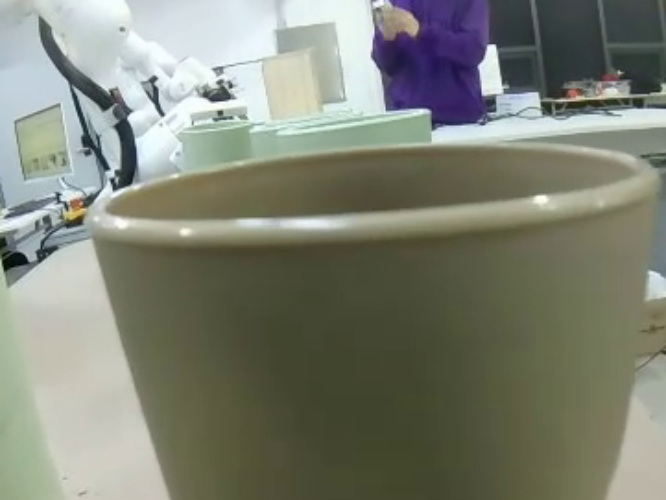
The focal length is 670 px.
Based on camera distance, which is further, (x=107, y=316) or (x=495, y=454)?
(x=107, y=316)

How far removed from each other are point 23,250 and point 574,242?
2.887m

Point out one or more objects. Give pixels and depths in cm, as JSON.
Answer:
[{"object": "tan-brown cup", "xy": [382, 434], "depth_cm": 6.3}]

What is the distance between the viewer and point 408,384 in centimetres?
6.1

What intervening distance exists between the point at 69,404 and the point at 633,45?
22.627 feet

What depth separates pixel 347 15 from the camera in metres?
6.087

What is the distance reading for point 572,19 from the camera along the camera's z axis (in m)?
5.941

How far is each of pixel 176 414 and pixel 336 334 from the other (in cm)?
2.4

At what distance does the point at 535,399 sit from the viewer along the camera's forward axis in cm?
6.5

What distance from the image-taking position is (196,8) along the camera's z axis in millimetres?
5865

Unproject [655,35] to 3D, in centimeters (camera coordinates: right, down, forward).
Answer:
(330.8, -233.2, 609.7)

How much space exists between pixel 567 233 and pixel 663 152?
2244 mm

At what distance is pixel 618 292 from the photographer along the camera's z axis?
6.7cm

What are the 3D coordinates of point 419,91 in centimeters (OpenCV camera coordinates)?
(33.8, -63.5, 255.9)

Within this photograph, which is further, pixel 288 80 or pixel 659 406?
pixel 288 80

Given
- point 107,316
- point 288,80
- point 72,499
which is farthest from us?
point 288,80

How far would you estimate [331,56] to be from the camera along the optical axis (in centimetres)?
614.0

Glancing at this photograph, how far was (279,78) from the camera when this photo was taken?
2.655m
